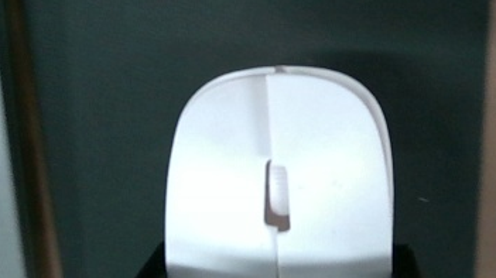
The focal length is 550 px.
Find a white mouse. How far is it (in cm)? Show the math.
Position in the image: (280, 181)
Edge pixels: (166, 240), (390, 240)
Size in pixels = 390 - 166 = 224 px
Real size: about 5.6 cm
Distance = focal length * real size / size in pixels = 550 * 5.6 / 224 = 13.8 cm
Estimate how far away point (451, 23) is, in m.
0.18
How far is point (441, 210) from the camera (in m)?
0.20
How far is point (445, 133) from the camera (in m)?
0.19
